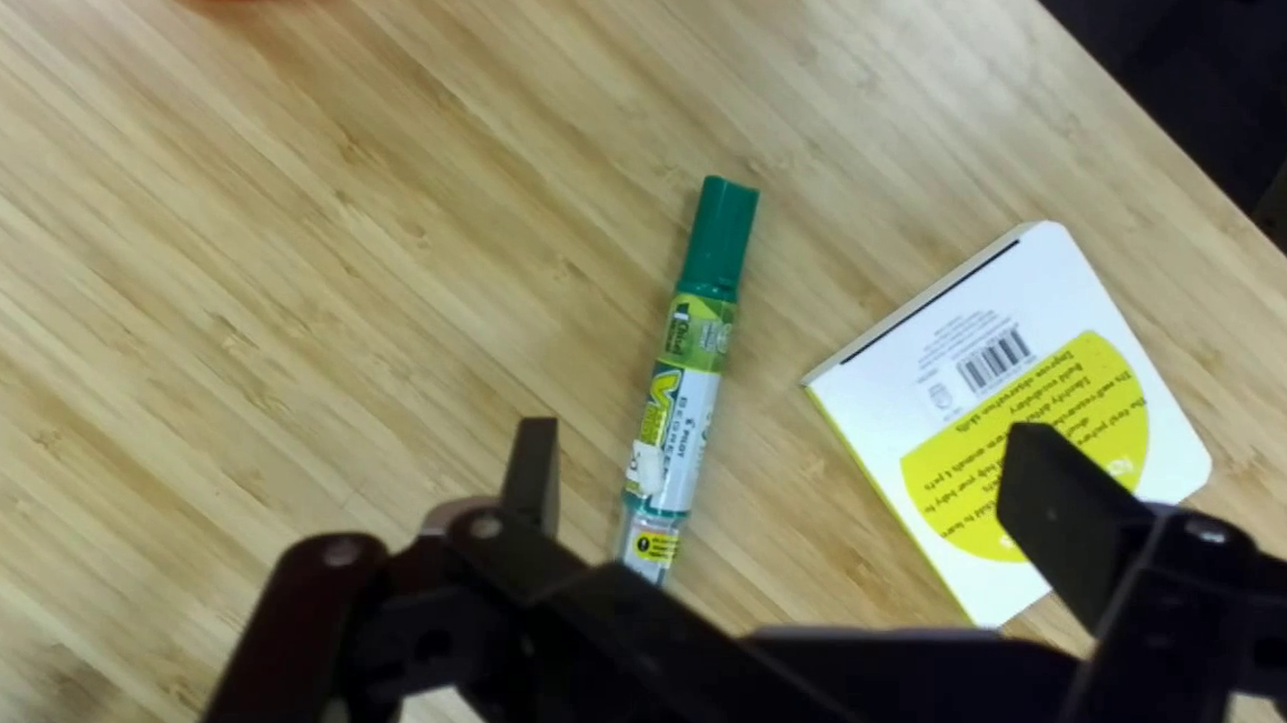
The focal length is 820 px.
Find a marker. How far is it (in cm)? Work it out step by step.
Location: (691, 373)
Opposite edges: (653, 372), (717, 388)
Size in the image = sqrt((717 - 653)^2 + (388 - 372)^2) = 66 px
Actual size ≈ 2.0 cm
Depth = focal length * actual size / size in the image = 820 * 2.0 / 66 = 24.8 cm
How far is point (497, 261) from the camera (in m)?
0.256
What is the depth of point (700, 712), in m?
0.075
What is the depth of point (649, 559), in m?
0.246
